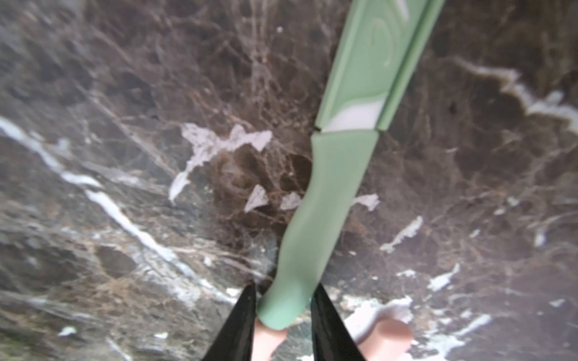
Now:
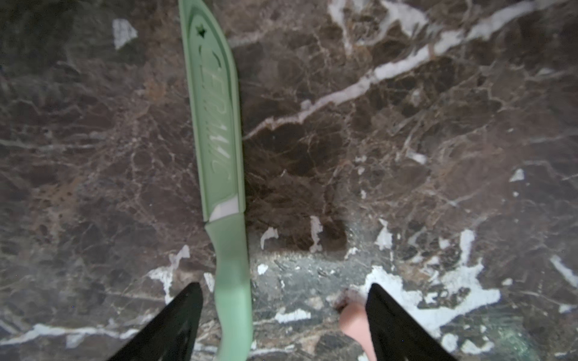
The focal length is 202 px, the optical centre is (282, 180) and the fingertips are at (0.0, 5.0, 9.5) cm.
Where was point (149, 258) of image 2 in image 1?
[204, 105]
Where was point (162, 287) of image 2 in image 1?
[187, 158]
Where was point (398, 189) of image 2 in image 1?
[497, 251]
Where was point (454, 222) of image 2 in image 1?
[490, 304]
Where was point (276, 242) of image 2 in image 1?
[363, 214]
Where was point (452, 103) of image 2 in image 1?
out of view
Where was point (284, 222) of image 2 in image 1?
[393, 201]
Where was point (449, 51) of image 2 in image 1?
out of view
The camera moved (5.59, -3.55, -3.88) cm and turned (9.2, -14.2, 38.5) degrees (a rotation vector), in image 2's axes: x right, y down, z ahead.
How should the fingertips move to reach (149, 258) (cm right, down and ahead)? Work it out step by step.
In image 1: (204, 105)
Lens distortion: small
Without the rotation = (204, 105) rotated by (-9.2, 14.2, -38.5) degrees = (239, 184)
Parallax in x = 239 − 149 = 90 px
Pixels from centre = 239 − 282 = -43 px
Depth = (focal length × move right − pixels from centre × move ahead) ÷ parallax = (202 × 5.59 − (-43) × (-3.88)) ÷ 90 = (1129.18 − 166.84) ÷ 90 = 962.34 ÷ 90 = 10.7 cm
Right of the camera ≈ -7.0 cm
Down from the camera ≈ 3.9 cm
Offset = (right, down, depth) − fingertips = (-7.0, 3.9, 10.7) − (0.0, 5.0, 9.5) = (-7.0, -1.1, 1.2) cm
Between the fingers? no
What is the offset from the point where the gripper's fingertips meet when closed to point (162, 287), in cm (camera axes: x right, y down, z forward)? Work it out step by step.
In image 1: (187, 158)
Lens distortion: small
Without the rotation = (187, 158) rotated by (-9.2, 14.2, -38.5) degrees = (255, 233)
Parallax in x = 255 − 162 = 93 px
Pixels from centre = 255 − 282 = -27 px
Depth = (focal length × move right − pixels from centre × move ahead) ÷ parallax = (202 × 5.59 − (-27) × (-3.88)) ÷ 93 = (1129.18 − 104.76) ÷ 93 = 1024.42 ÷ 93 = 11.0 cm
Right of the camera ≈ -6.5 cm
Down from the camera ≈ 5.5 cm
Offset = (right, down, depth) − fingertips = (-6.5, 5.5, 11.0) − (0.0, 5.0, 9.5) = (-6.5, 0.5, 1.5) cm
Between the fingers? no
